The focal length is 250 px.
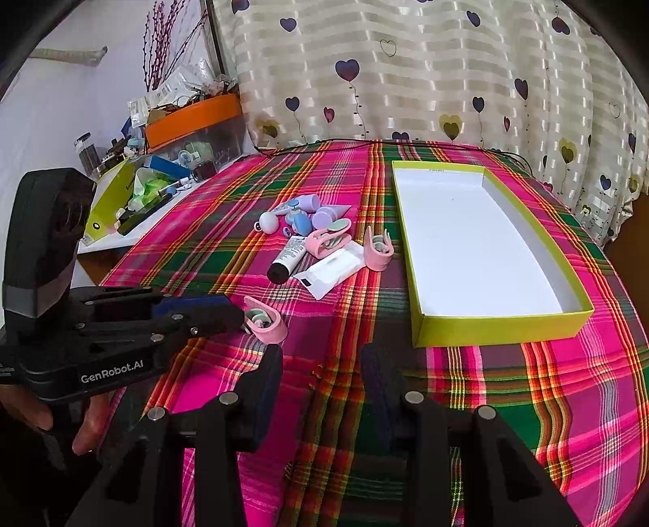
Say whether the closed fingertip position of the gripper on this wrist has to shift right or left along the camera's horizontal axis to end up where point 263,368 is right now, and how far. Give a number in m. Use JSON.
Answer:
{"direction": "left", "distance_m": 0.025}

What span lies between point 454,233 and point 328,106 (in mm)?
563

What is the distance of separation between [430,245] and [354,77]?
0.551 m

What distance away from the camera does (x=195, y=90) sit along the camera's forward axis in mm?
456

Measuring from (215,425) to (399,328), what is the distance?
13.7 centimetres

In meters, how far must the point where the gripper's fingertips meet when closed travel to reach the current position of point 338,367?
0.031

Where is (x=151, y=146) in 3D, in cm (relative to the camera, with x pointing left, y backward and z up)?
(54.1, -55.7, 44.0)

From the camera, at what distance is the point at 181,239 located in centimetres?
32.9

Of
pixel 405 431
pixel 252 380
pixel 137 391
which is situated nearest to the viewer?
pixel 405 431

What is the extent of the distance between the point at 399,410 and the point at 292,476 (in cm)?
8.4

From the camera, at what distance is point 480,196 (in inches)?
11.11

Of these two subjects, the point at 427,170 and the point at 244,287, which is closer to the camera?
the point at 244,287

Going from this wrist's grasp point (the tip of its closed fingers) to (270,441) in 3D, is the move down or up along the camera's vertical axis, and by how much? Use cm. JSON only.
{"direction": "down", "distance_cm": 5.6}

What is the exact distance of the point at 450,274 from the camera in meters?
0.192

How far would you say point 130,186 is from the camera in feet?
1.830

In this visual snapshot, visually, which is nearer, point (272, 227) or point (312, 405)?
point (312, 405)

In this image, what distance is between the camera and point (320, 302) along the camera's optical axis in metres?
0.197

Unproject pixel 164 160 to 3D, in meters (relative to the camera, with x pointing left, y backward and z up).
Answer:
(0.427, -0.515, 0.338)

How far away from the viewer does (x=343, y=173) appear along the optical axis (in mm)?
397

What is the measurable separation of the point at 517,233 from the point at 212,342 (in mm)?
333

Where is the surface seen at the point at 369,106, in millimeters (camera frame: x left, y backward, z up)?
(-125, -521, 467)

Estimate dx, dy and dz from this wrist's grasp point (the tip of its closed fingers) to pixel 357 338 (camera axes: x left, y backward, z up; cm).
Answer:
(-2.4, -3.8, 0.0)

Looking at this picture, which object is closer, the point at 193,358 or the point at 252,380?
the point at 252,380

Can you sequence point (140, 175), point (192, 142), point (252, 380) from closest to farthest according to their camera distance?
point (252, 380), point (140, 175), point (192, 142)

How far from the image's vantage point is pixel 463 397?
0.122m

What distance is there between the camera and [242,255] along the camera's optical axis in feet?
0.868

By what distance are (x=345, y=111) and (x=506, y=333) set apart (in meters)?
0.662
